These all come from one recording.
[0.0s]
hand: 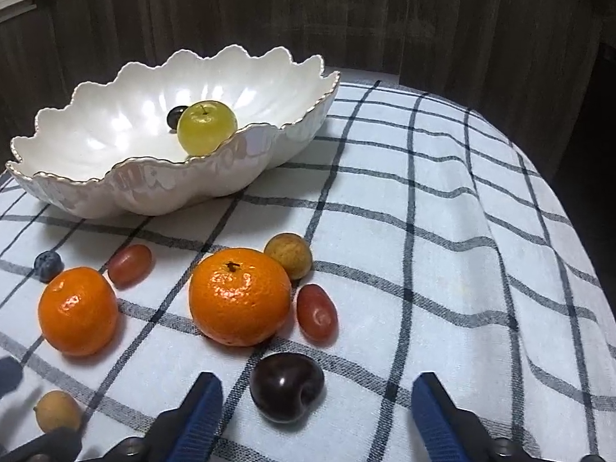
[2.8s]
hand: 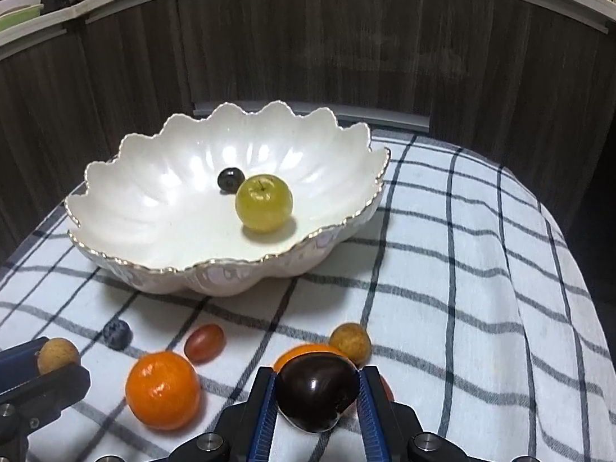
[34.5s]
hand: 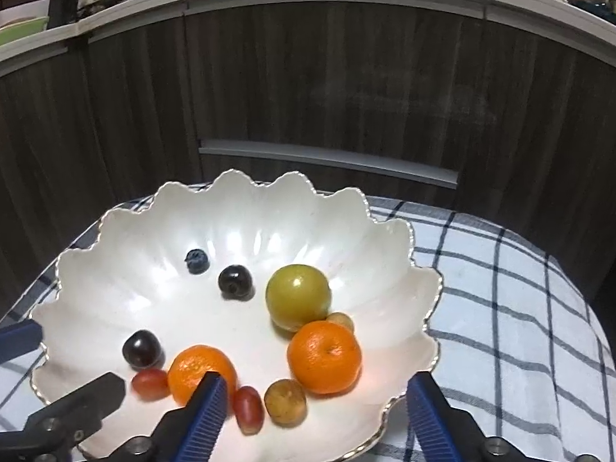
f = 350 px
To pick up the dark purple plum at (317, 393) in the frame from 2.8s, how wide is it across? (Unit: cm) about 2.5 cm
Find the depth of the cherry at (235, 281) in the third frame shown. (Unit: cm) about 27.4 cm
